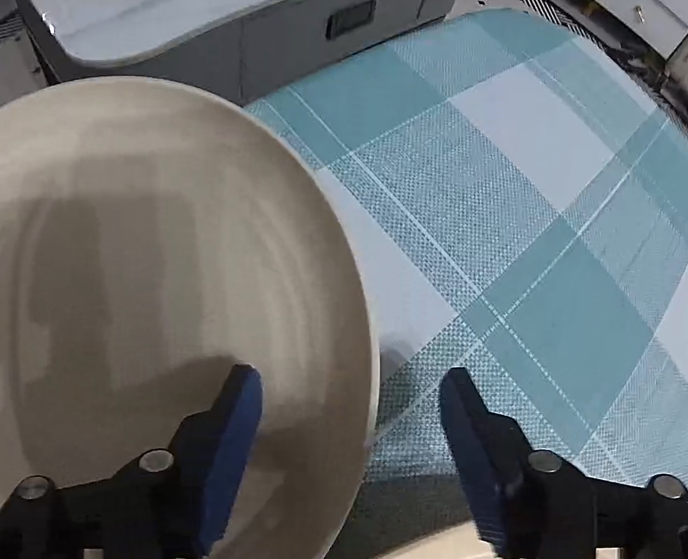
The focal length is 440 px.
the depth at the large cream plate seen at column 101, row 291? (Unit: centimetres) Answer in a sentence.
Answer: That's 13.6 cm.
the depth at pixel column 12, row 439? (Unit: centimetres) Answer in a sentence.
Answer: That's 11.0 cm.
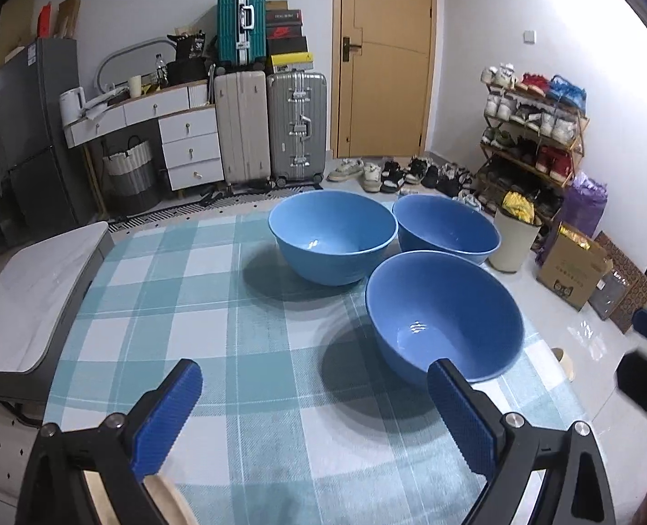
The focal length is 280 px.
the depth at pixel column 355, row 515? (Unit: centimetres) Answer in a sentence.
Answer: That's 15.9 cm.
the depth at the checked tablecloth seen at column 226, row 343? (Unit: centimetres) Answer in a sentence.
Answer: That's 30.0 cm.
